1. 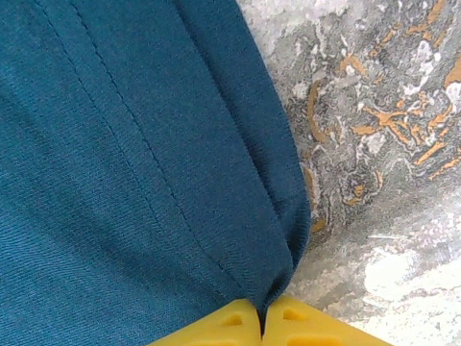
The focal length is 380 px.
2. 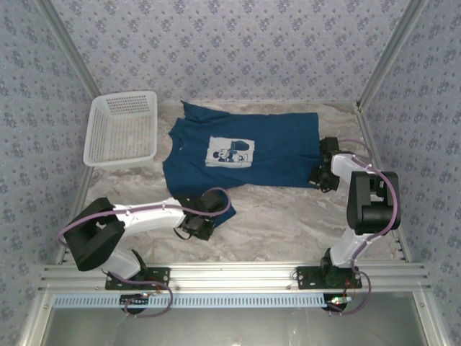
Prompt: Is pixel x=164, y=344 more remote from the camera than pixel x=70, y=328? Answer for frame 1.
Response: Nope

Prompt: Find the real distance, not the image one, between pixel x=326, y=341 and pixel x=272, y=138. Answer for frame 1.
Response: Approximately 43 millimeters

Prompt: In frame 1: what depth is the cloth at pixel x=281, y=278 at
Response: Approximately 87 millimeters

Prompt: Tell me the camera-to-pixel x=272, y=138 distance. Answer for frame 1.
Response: Approximately 83 millimeters

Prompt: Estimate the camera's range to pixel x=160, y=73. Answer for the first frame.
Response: Approximately 78 millimeters

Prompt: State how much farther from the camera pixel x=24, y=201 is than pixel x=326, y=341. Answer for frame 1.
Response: Approximately 20 millimeters

